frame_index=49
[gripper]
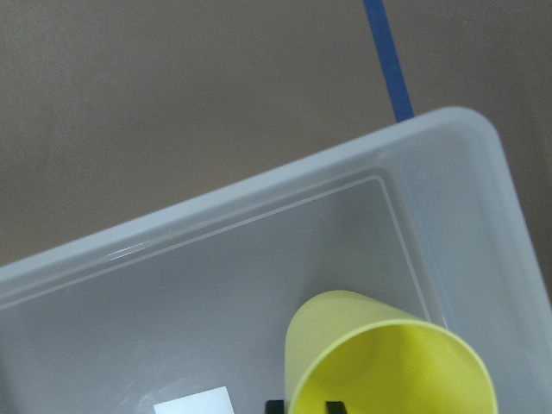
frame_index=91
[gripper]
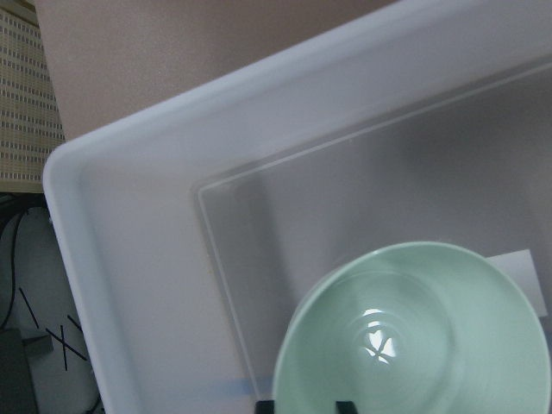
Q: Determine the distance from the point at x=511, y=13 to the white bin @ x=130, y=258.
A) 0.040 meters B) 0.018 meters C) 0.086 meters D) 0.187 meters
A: D
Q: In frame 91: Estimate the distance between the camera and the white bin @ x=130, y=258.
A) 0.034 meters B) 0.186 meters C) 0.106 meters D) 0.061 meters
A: B
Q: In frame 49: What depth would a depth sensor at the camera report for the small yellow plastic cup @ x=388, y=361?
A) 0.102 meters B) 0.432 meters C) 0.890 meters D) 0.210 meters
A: D
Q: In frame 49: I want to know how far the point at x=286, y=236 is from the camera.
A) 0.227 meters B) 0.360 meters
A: A
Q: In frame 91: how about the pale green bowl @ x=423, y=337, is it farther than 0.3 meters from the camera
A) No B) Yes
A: A
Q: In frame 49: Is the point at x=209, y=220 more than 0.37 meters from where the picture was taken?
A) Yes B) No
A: B
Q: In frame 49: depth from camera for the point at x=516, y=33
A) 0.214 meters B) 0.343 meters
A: A
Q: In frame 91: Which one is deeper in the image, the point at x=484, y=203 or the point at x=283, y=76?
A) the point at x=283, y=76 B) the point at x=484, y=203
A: B
